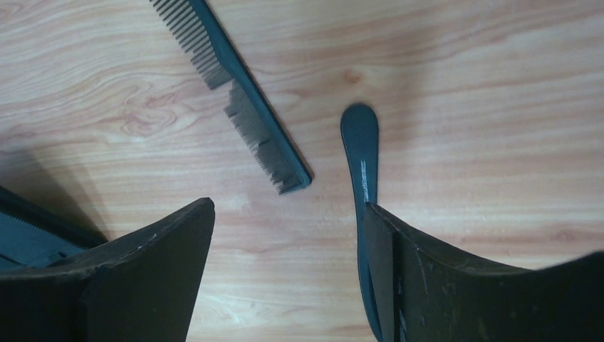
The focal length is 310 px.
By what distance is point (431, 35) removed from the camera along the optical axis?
0.150m

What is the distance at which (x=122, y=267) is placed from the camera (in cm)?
7.4

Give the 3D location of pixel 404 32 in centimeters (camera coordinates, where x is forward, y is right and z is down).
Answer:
(15.1, 5.2, -6.8)

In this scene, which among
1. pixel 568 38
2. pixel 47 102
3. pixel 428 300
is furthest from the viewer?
pixel 47 102

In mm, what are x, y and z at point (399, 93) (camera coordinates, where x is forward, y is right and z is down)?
(165, 54, -41)

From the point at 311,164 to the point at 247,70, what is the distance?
0.069 metres

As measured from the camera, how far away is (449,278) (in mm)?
63

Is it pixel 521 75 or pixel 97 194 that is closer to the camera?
pixel 521 75

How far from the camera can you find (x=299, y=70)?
170mm

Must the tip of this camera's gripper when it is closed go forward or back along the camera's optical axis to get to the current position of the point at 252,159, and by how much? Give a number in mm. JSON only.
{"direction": "forward", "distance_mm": 52}

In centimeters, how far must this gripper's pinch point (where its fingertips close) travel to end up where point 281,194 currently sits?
6.0

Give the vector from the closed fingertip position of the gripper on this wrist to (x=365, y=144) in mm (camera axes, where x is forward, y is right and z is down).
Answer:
(30, 45, -33)

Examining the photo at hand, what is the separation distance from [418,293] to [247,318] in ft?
0.780

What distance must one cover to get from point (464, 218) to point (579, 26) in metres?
0.112

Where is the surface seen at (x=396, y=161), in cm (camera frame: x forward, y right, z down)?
(18.3, 5.8, -0.5)

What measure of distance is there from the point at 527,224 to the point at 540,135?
0.058m

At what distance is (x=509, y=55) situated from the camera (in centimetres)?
14.7

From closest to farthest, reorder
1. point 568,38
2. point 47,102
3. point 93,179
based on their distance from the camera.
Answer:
point 568,38, point 47,102, point 93,179

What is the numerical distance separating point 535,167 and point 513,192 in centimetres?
1.7

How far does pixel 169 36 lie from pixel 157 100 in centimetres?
4.1

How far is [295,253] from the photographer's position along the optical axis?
0.231 m

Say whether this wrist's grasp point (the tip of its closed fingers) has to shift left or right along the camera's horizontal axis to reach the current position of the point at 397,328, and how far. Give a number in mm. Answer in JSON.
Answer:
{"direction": "right", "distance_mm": 37}

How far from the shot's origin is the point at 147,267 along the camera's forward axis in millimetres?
85

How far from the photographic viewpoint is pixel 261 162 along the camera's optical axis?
20.1 cm

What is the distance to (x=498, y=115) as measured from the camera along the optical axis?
160mm

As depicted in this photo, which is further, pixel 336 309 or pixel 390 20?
pixel 336 309

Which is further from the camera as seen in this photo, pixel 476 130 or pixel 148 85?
pixel 148 85
